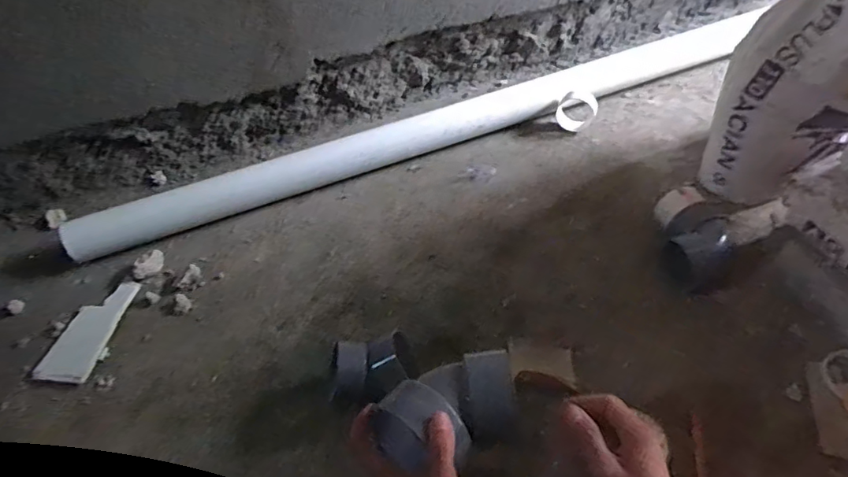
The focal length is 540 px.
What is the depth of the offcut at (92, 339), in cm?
99.5
